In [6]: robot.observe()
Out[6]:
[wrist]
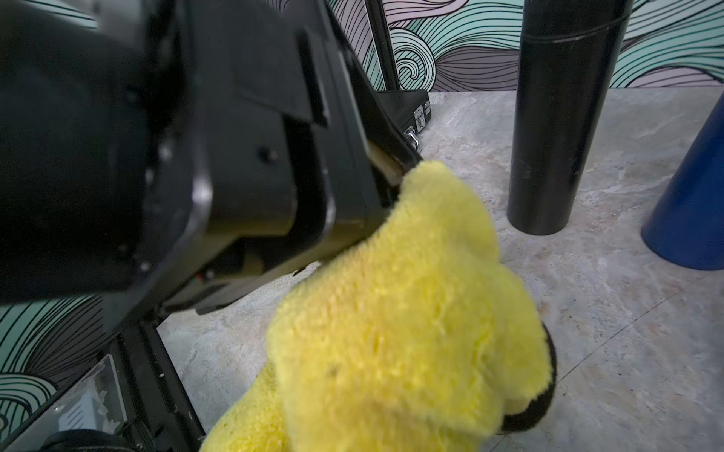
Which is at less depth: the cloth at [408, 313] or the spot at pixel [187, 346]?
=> cloth at [408, 313]
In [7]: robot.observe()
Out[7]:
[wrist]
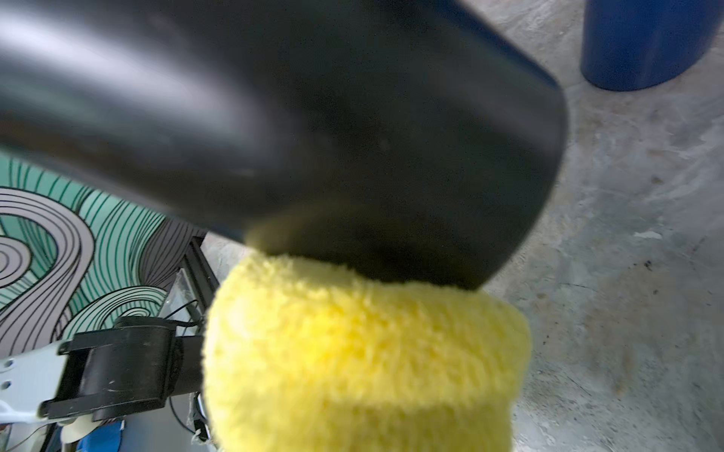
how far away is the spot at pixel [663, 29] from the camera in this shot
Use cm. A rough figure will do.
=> 14
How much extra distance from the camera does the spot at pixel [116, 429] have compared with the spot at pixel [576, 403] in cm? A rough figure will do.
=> 35
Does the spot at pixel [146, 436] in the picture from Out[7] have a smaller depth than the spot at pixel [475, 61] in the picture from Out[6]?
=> yes
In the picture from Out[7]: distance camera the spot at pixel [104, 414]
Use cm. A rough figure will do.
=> 24
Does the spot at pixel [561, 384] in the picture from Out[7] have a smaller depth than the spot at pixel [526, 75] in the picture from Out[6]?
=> yes
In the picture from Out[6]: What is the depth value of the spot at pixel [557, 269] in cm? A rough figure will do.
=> 27
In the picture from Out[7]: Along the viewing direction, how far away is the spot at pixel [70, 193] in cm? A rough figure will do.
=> 43
